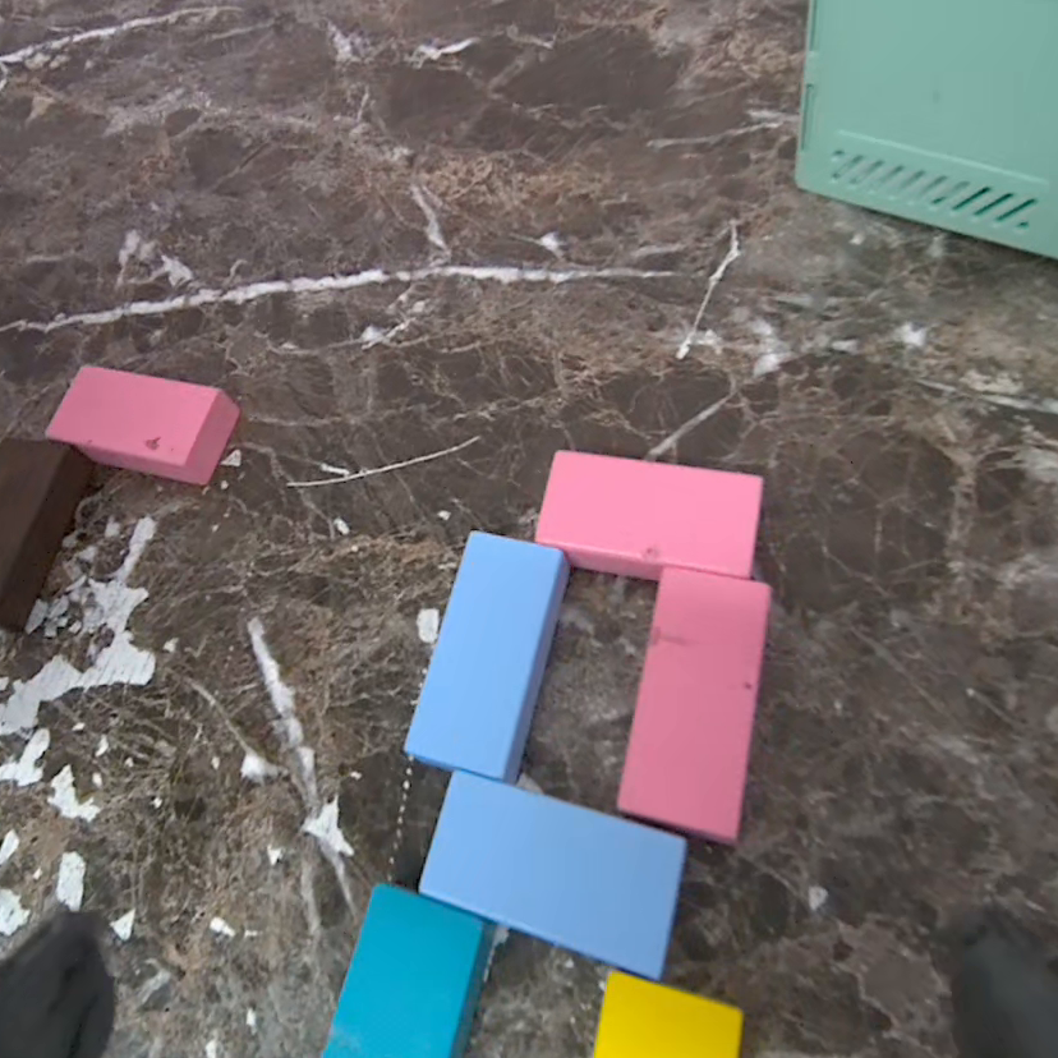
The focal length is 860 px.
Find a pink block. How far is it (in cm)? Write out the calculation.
Position in the image: (681, 786)
Edges: (639, 692), (754, 715)
Apparent size = √((754 − 639)² + (715 − 692)²) = 117 px
Actual size ≈ 2.9 cm
Distance from the camera = focal length × actual size / apparent size = 860 × 2.9 / 117 = 21.3 cm
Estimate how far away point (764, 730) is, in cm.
22.5
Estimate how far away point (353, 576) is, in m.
0.269
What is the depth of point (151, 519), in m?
0.294
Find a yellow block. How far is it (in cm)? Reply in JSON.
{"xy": [665, 1053], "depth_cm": 18.6}
